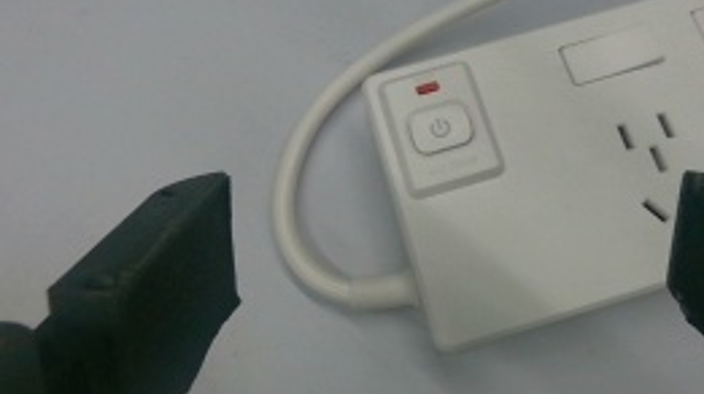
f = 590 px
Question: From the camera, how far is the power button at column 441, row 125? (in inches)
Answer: around 6.9 inches

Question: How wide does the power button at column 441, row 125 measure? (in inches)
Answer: around 0.7 inches

